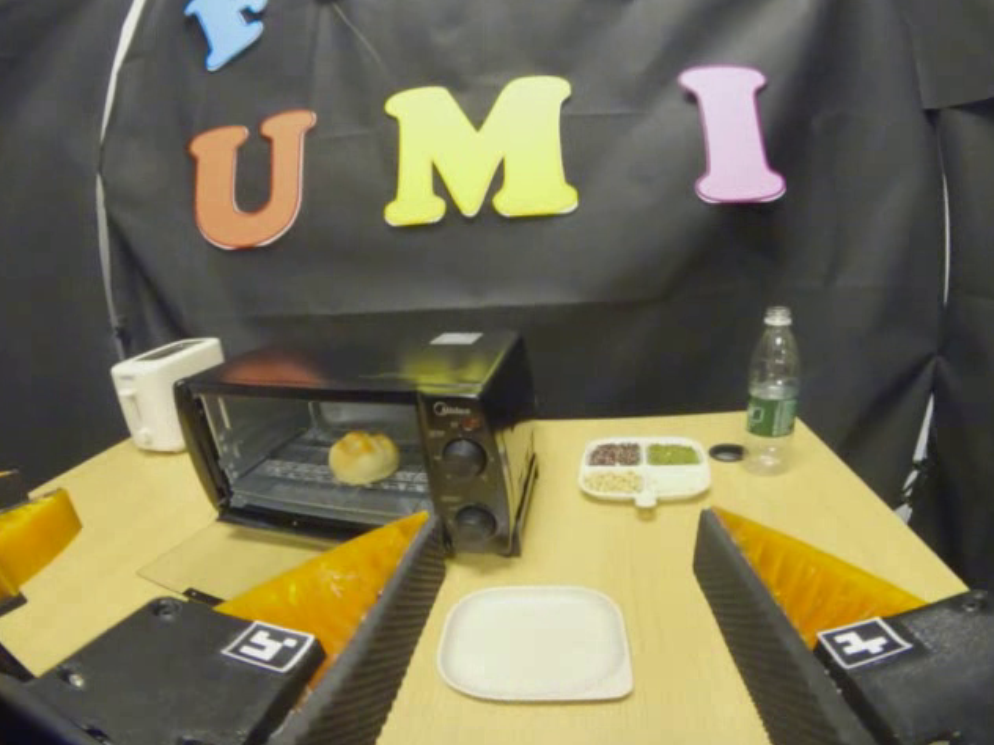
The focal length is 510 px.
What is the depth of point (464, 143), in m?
0.91
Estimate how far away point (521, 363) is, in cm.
59.2
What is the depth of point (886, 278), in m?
0.83
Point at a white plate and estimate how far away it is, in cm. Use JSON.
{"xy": [535, 646], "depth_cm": 31.5}
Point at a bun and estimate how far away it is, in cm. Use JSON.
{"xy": [360, 453], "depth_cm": 49.3}
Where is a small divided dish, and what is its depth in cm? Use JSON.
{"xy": [640, 469], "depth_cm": 59.5}
